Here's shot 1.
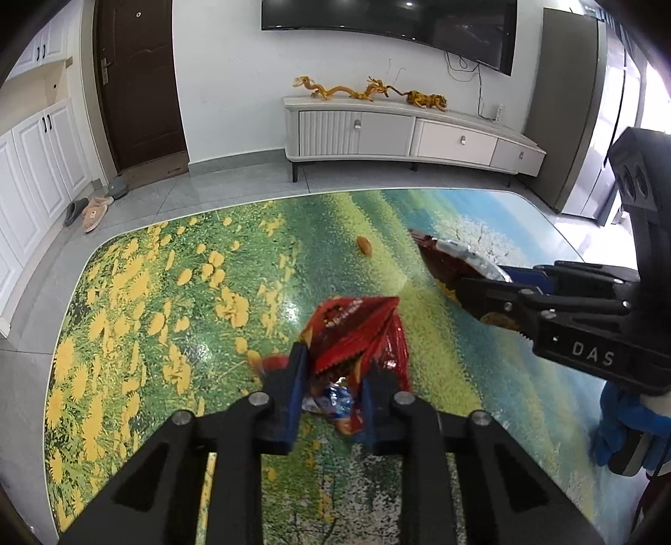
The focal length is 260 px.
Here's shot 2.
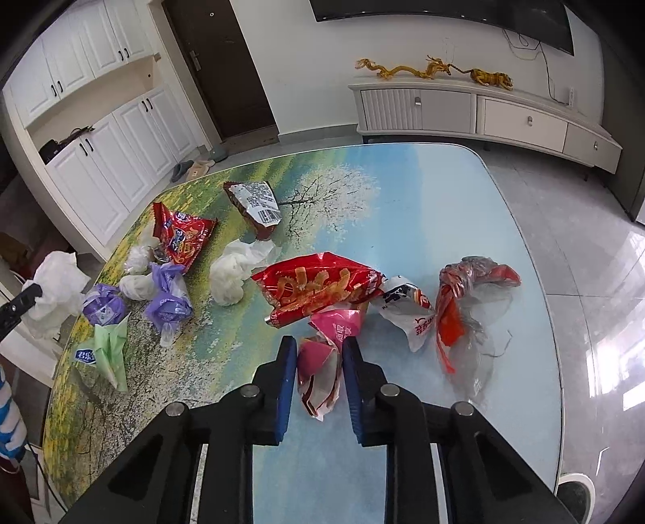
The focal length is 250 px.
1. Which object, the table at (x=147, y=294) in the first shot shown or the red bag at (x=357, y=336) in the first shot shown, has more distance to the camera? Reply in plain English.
When the table at (x=147, y=294) in the first shot shown and the red bag at (x=357, y=336) in the first shot shown are compared by camera distance, the farther is the table.
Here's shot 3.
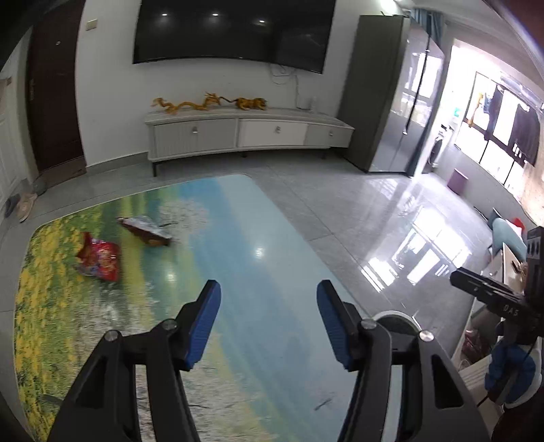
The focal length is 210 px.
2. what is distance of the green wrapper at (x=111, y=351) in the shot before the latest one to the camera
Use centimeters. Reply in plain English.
The camera is separated from the green wrapper at (x=111, y=351) in the shot before the latest one by 15.9 centimetres.
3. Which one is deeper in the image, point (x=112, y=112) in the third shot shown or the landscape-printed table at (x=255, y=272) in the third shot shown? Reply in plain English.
Of the pair the landscape-printed table at (x=255, y=272) in the third shot shown and point (x=112, y=112) in the third shot shown, the one farther out is point (x=112, y=112) in the third shot shown.
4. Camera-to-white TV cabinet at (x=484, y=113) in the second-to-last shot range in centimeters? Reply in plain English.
The white TV cabinet at (x=484, y=113) in the second-to-last shot lies at roughly 80.9 centimetres from the camera.
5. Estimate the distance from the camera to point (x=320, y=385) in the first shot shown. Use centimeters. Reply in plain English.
Point (x=320, y=385) in the first shot shown lies at roughly 10.2 centimetres from the camera.
